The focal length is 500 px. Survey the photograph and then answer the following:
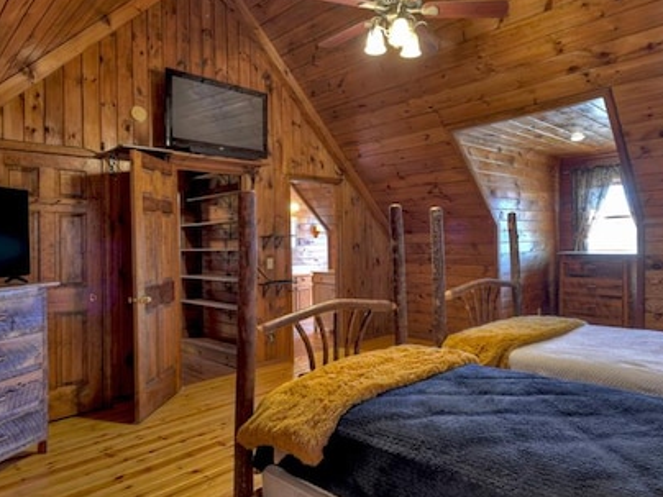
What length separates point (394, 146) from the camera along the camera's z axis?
511 cm

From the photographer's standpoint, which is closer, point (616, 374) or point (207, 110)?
point (616, 374)

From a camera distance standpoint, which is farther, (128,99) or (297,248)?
(297,248)

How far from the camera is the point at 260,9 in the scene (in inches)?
181

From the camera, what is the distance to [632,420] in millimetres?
1566

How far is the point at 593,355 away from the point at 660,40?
7.02ft

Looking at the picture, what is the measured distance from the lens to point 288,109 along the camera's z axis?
516cm

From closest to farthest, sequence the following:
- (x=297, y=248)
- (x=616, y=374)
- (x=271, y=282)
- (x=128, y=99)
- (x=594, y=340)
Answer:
(x=616, y=374), (x=594, y=340), (x=128, y=99), (x=271, y=282), (x=297, y=248)

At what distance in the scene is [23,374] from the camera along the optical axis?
2986 millimetres

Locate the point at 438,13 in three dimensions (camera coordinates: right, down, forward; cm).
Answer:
(58, -125, 257)

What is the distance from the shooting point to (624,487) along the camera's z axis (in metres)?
1.16

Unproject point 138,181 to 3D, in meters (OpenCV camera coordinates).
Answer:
(-1.37, -0.49, 3.61)

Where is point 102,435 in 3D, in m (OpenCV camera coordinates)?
(-1.51, 1.23, 3.41)

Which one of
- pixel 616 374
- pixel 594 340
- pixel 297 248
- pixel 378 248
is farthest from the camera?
pixel 297 248

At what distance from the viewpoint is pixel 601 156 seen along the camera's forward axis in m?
6.27

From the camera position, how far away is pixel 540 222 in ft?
20.1

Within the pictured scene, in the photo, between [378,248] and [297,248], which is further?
[297,248]

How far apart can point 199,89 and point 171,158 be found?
27.8 inches

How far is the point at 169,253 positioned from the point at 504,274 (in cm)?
345

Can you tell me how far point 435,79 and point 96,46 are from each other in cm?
275

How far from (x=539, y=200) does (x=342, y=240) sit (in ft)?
8.36

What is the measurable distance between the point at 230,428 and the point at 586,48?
3.62 metres

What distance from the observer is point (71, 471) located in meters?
2.91
